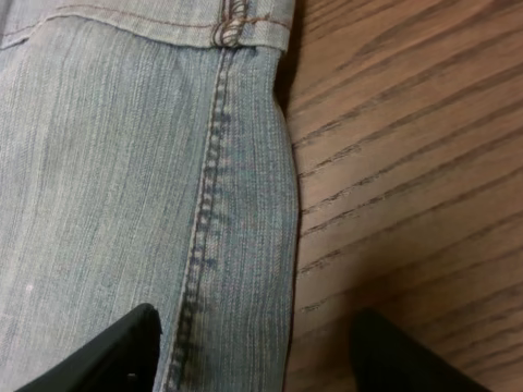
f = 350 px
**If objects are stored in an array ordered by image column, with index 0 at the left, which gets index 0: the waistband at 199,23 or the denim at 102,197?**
the denim

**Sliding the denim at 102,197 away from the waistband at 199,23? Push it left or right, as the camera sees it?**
left

